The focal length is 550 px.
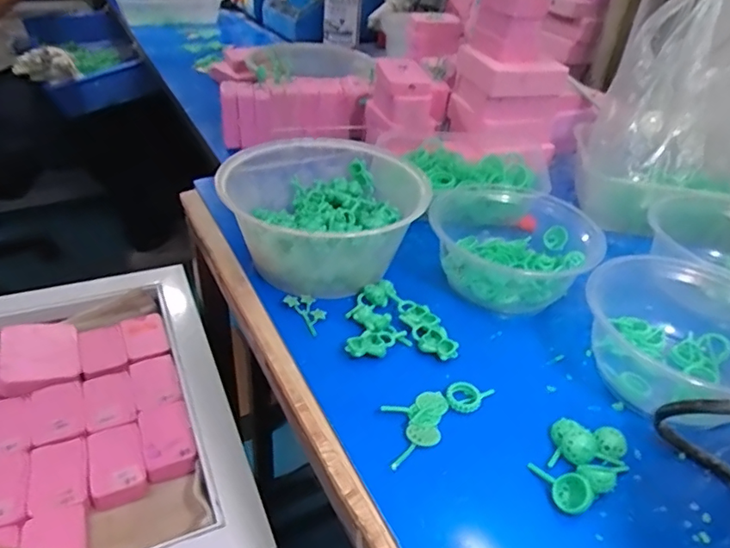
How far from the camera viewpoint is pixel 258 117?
2.151 ft

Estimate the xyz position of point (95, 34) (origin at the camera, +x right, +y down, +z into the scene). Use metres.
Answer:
(-0.614, -0.547, 1.236)

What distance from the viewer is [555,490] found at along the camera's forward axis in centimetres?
30.8

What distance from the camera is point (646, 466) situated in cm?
33.5

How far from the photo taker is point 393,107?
1.915 ft

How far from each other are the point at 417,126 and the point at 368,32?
0.551m

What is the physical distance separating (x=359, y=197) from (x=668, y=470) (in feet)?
1.007

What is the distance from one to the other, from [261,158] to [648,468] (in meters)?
0.369

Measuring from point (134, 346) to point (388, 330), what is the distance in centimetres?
34.6

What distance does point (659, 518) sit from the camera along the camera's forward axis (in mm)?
307

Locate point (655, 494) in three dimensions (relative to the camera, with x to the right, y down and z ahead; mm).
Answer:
(169, 128, 320)

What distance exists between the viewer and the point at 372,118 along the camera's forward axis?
636mm

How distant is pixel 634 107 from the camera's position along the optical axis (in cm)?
54.6

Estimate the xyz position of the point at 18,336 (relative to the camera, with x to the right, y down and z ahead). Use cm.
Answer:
(-38.0, 6.8, 59.9)

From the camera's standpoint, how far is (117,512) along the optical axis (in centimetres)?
48.3

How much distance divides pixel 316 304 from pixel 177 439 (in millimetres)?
215

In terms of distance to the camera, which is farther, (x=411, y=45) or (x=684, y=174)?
(x=411, y=45)

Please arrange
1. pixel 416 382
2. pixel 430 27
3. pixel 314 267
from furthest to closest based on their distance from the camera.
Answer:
pixel 430 27, pixel 314 267, pixel 416 382

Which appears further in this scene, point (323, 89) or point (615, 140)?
point (323, 89)

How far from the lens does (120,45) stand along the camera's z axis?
4.320ft

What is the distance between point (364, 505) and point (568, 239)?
28.5 centimetres

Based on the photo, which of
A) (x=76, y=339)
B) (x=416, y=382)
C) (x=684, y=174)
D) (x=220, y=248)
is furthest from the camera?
(x=76, y=339)

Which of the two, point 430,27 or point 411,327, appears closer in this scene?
point 411,327
